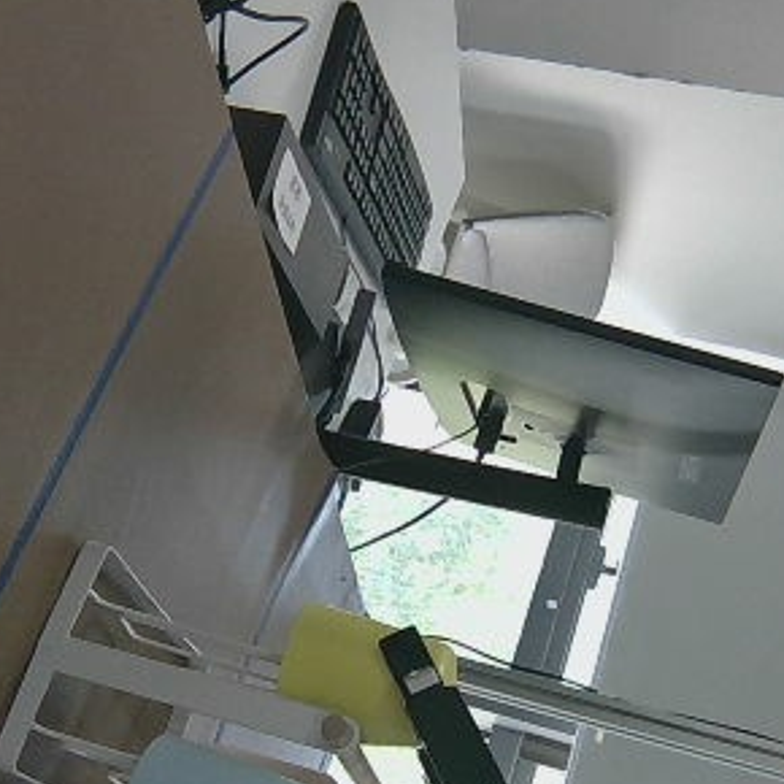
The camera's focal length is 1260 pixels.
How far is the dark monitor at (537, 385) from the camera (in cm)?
108.6
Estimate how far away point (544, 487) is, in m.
1.201
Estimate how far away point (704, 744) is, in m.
1.320
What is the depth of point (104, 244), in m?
0.630
